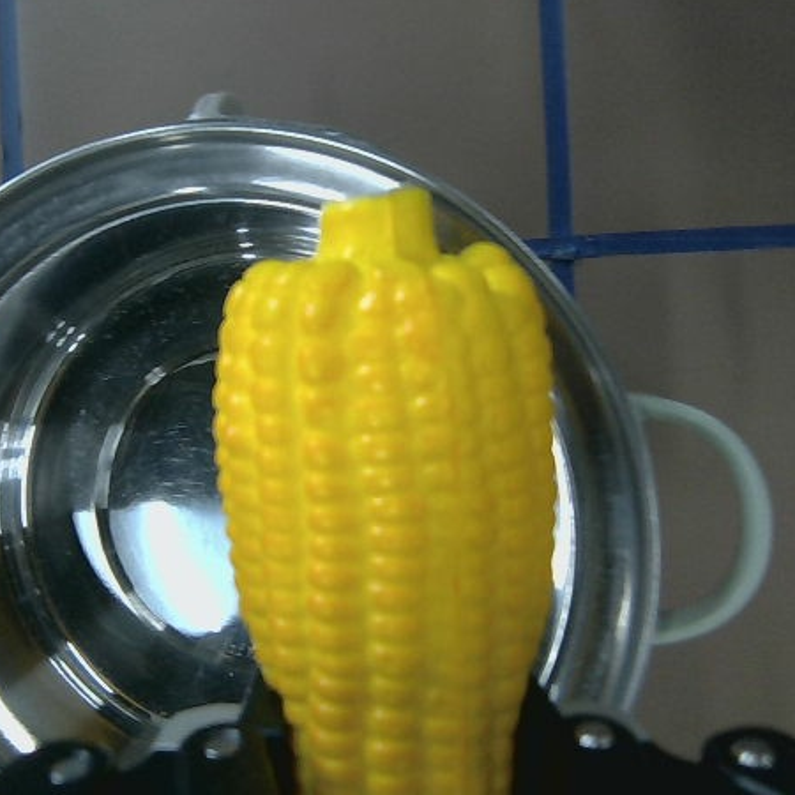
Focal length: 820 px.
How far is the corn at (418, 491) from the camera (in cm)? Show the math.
Actual size ≈ 5.1 cm
Edge pixels: (221, 491), (555, 491)
Apparent size = 555 - 221 = 334 px
Distance = focal length · actual size / apparent size = 820 · 5.1 / 334 = 12.5 cm
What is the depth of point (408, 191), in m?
0.13
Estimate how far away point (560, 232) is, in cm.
35.8
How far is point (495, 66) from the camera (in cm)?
36.2
